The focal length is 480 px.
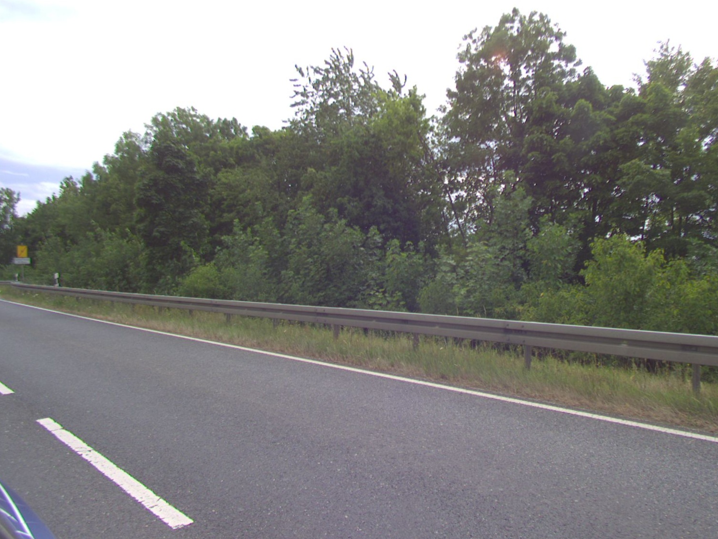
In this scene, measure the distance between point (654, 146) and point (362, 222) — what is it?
9144 mm

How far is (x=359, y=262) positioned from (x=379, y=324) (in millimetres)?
4861

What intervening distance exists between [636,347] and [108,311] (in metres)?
15.8

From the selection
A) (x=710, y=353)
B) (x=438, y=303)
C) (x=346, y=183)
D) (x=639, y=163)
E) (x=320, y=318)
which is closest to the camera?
(x=710, y=353)

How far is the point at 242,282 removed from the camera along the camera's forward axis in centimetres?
1424

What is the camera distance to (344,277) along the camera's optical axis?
517 inches

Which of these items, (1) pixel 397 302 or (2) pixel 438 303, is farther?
(1) pixel 397 302

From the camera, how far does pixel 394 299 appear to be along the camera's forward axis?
11.2m

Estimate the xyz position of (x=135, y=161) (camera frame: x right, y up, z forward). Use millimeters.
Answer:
(-13951, 6568, 30921)

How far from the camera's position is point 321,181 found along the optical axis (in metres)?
19.0

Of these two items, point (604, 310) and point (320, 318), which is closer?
point (604, 310)

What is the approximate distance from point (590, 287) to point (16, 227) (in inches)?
2638

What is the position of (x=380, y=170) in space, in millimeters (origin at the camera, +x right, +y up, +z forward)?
(933, 4106, 20425)

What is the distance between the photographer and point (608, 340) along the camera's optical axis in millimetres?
5400

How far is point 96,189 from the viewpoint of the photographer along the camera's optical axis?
4577 centimetres

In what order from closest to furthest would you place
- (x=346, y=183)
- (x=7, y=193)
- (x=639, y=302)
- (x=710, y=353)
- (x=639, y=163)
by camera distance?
(x=710, y=353)
(x=639, y=302)
(x=639, y=163)
(x=346, y=183)
(x=7, y=193)

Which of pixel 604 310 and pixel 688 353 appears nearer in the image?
pixel 688 353

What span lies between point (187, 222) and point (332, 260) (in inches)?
347

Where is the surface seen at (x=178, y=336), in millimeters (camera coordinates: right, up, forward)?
(-4065, -1464, 11141)

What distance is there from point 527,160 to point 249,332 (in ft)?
31.3

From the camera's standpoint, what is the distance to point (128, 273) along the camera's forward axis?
2115 cm

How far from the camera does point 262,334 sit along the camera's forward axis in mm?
9814

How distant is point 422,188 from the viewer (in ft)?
63.8
